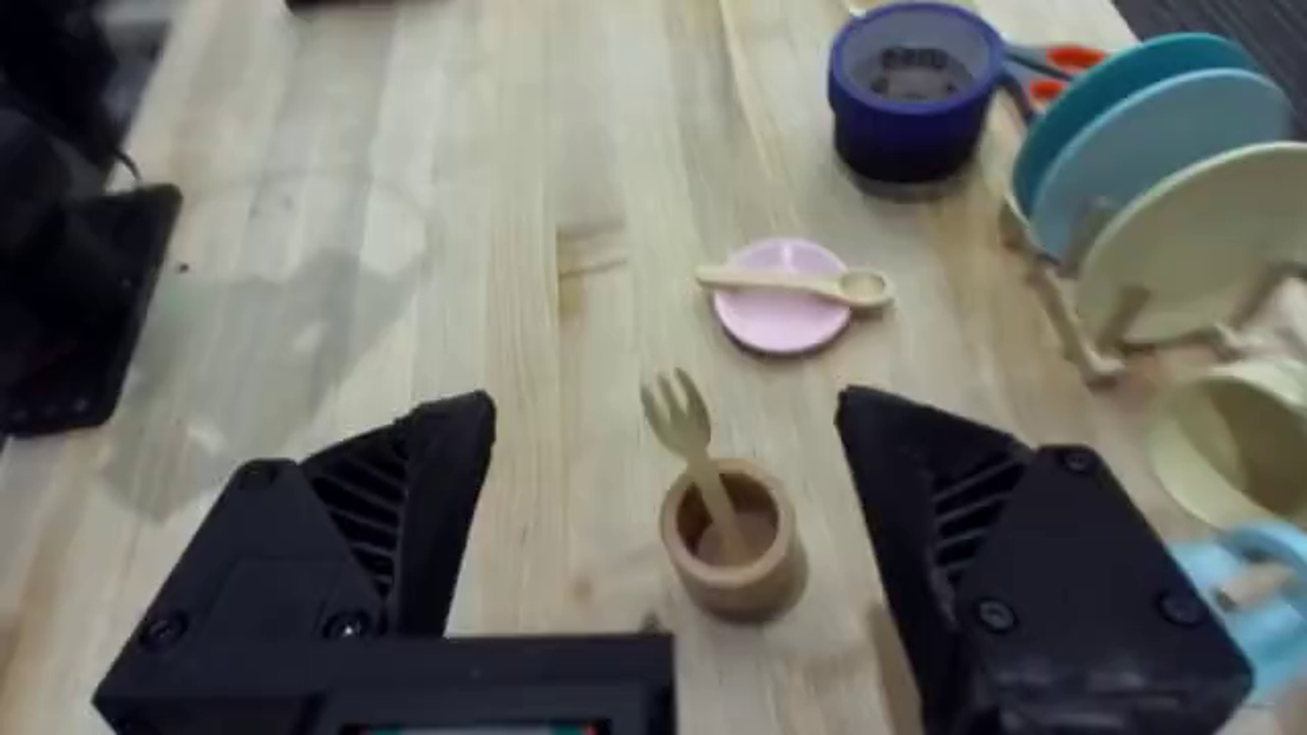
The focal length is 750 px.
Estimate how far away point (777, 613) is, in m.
0.354
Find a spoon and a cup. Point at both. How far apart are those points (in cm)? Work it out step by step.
Spoon: at (860, 288), depth ≈ 42.0 cm
Cup: at (746, 593), depth ≈ 31.9 cm
Offset across the image ≈ 15.9 cm
Depth offset = 42.0 - 31.9 = 10.1 cm
Straight-line distance = √(offset across the image² + depth offset²) = √(15.9² + 10.1²) = 18.8 cm
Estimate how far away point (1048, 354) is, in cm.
40.0
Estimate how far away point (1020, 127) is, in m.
0.481
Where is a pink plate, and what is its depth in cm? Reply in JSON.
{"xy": [779, 323], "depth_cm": 42.5}
